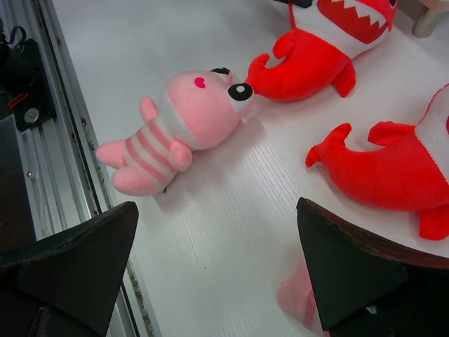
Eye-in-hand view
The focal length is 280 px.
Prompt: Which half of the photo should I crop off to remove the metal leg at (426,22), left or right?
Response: Right

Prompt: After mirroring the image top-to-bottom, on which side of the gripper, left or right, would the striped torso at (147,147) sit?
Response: Left

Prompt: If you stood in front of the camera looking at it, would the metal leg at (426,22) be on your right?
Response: No

